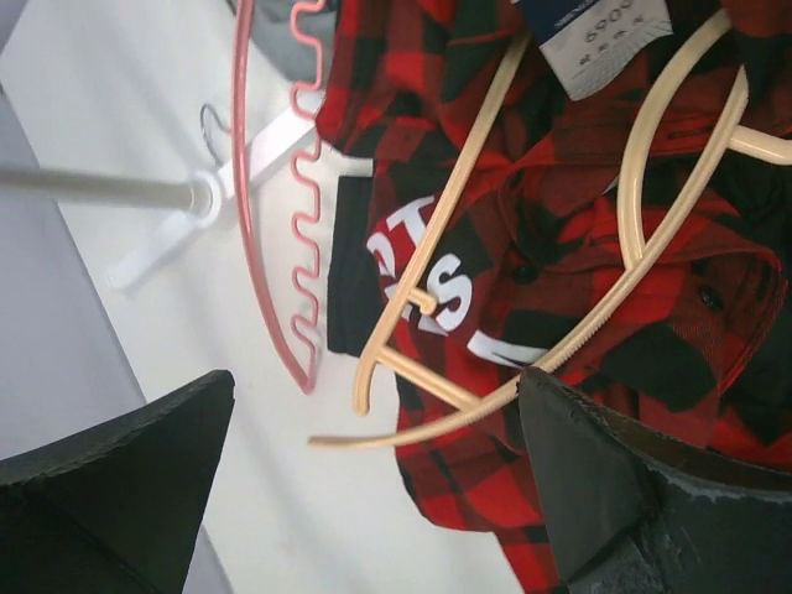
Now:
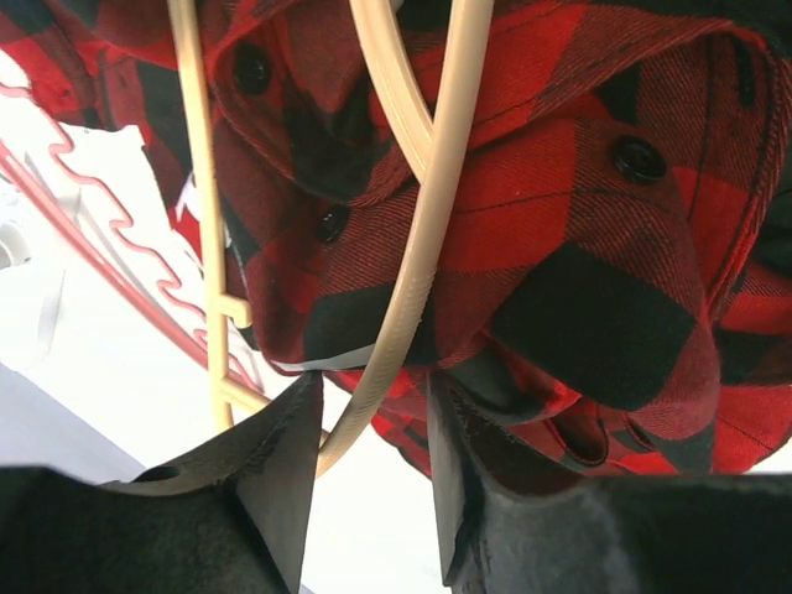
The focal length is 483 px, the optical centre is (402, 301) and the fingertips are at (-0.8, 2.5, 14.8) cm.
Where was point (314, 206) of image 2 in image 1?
[512, 260]
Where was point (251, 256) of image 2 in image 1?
[482, 272]
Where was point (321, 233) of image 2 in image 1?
[516, 276]
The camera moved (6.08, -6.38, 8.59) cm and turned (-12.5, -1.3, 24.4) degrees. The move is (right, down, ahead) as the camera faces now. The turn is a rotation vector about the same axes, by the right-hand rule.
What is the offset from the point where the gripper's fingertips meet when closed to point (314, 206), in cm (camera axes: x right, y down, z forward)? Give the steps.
In image 1: (512, 260)
Lens distortion: small
With the camera's turn undone = (512, 260) rotated by (12.5, 1.3, -24.4) degrees = (478, 105)
Parallax in x = 478 - 314 = 164 px
Pixels from centre = 478 - 402 = 76 px
Depth = (focal length * move right - pixels from centre * move ahead) / parallax = (483 * 6.08 - 76 * 8.59) / 164 = (2936.64 - 652.84) / 164 = 2283.8 / 164 = 13.9 cm
Right of the camera = (x - centre x) * depth / focal length = (314 - 402) * 13.9 / 483 = -2.5 cm
Down from the camera = (y - centre y) * depth / focal length = (206 - 301) * 13.9 / 483 = -2.7 cm
Offset = (right, down, depth) - fingertips = (-2.5, -2.7, 13.9) - (-0.8, 2.5, 14.8) = (-1.7, -5.2, -0.9) cm
If I closed now, would that point be between the fingertips? no
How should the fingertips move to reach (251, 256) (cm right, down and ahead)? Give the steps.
In image 1: (482, 272)
Lens distortion: small
With the camera's turn undone = (482, 272) rotated by (12.5, 1.3, -24.4) degrees = (454, 131)
Parallax in x = 454 - 251 = 203 px
Pixels from centre = 454 - 402 = 52 px
Depth = (focal length * move right - pixels from centre * move ahead) / parallax = (483 * 6.08 - 52 * 8.59) / 203 = (2936.64 - 446.68) / 203 = 2489.96 / 203 = 12.3 cm
Right of the camera = (x - centre x) * depth / focal length = (251 - 402) * 12.3 / 483 = -3.8 cm
Down from the camera = (y - centre y) * depth / focal length = (256 - 301) * 12.3 / 483 = -1.1 cm
Offset = (right, down, depth) - fingertips = (-3.8, -1.1, 12.3) - (-0.8, 2.5, 14.8) = (-3.0, -3.6, -2.5) cm
If I closed now, would that point be between the fingertips? no
